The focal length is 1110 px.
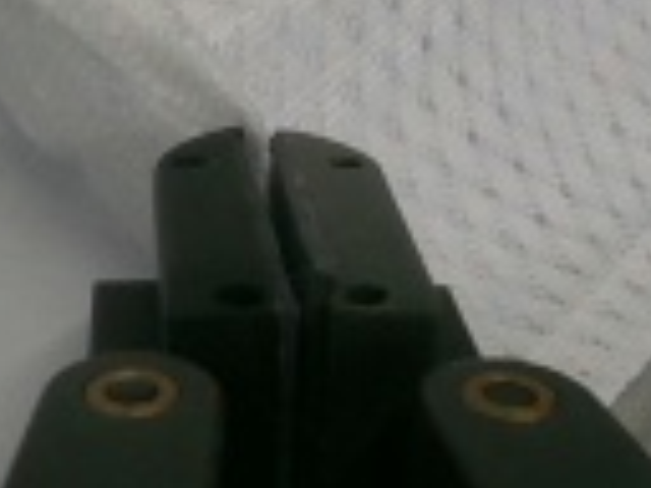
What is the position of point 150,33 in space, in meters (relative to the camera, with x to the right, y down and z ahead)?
(-0.019, -0.023, 0.118)

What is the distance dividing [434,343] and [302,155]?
0.031 meters

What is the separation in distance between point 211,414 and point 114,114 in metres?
0.047

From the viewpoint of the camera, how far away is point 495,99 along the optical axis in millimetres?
163

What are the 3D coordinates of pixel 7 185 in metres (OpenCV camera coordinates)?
(-0.034, -0.006, 0.116)

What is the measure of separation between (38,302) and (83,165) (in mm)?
17

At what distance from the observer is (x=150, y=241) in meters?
0.113

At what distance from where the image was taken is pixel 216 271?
88mm

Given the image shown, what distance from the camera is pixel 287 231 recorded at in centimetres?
9.8

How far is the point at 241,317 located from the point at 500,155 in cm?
8.3

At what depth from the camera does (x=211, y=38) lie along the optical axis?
0.432 feet

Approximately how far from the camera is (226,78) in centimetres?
12.6

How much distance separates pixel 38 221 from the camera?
0.114 metres

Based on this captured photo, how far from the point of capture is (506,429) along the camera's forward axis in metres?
0.076

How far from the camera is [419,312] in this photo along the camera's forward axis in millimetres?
84

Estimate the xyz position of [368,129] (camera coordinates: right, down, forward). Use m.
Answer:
(0.005, -0.015, 0.145)
